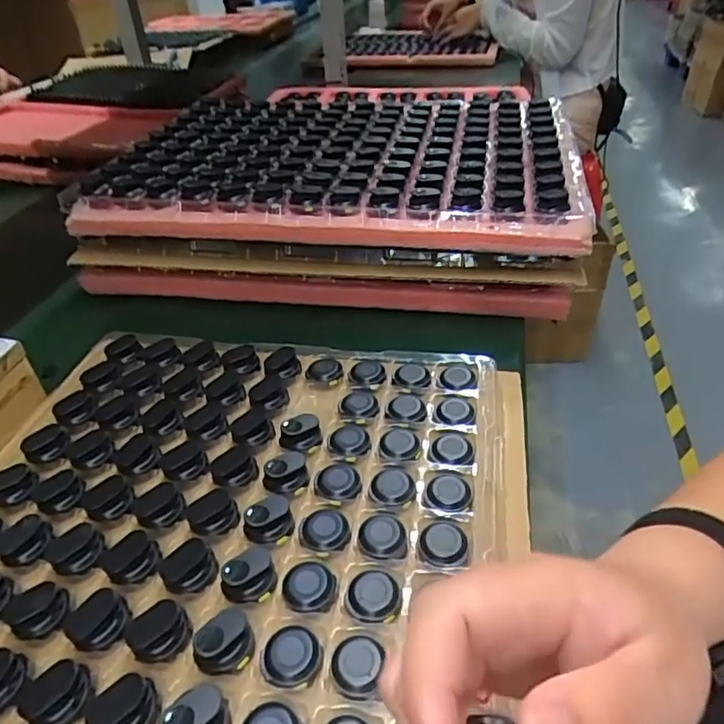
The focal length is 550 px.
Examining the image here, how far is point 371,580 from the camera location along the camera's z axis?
12.27 inches

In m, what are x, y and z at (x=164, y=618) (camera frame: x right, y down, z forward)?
(-0.105, 0.137, 0.295)

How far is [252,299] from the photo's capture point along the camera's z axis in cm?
56.9

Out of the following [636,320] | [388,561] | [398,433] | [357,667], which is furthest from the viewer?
[636,320]

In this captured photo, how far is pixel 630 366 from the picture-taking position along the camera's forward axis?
157.7cm

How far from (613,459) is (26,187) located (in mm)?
1315

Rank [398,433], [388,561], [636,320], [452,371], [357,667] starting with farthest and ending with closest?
1. [636,320]
2. [452,371]
3. [398,433]
4. [388,561]
5. [357,667]

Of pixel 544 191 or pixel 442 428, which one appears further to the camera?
pixel 544 191

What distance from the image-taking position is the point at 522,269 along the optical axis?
0.497 m

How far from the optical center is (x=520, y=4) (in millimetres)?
1269

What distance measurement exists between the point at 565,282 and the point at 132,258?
0.415 meters

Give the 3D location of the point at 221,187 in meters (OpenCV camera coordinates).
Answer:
(-0.137, -0.170, 0.539)

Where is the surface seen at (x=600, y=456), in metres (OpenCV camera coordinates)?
(0.574, 0.228, 1.335)

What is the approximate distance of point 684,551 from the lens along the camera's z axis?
25.2cm

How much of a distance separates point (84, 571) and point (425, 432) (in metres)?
0.235

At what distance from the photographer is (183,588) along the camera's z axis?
1.035ft

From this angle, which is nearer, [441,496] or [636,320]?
[441,496]

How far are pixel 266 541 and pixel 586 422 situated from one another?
4.106 ft

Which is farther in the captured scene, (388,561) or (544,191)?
(544,191)

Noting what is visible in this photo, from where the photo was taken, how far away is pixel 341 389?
442 mm

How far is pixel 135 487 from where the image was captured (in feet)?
1.255

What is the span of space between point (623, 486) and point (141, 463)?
116.2 cm

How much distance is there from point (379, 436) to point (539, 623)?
0.244 meters
